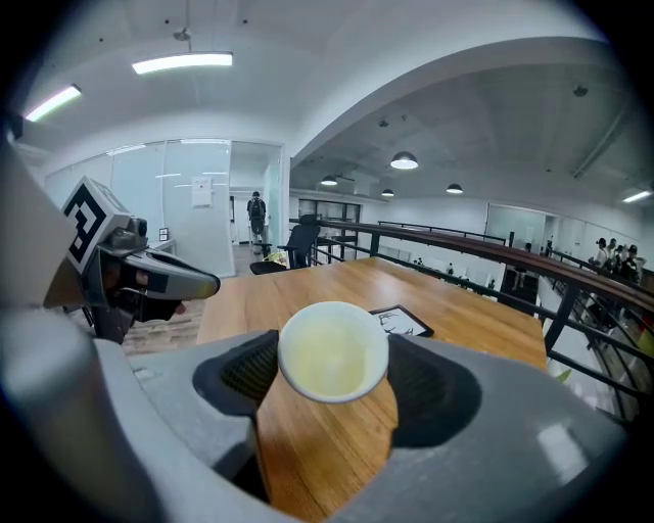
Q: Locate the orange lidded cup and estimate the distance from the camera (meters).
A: not in frame
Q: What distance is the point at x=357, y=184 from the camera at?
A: 5.35 m
